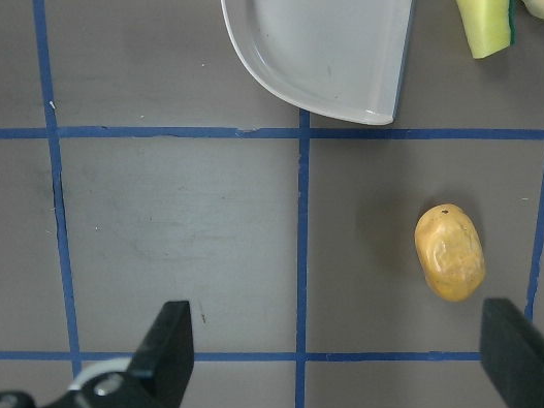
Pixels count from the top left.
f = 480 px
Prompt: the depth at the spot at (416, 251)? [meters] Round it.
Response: 0.48 meters

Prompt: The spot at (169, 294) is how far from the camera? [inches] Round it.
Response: 20 inches

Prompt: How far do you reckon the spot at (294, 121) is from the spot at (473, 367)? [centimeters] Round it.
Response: 33 centimeters

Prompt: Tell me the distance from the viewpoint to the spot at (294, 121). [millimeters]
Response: 457 millimeters

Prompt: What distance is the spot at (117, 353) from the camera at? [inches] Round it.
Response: 21 inches

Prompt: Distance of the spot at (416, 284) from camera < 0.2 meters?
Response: no

